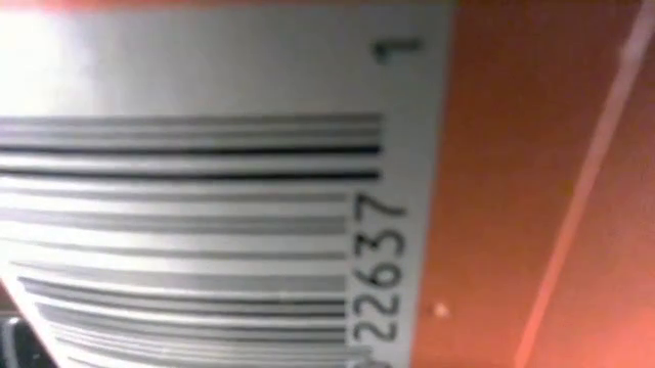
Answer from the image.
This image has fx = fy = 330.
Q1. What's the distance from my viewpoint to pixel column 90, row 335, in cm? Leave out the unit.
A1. 3.5

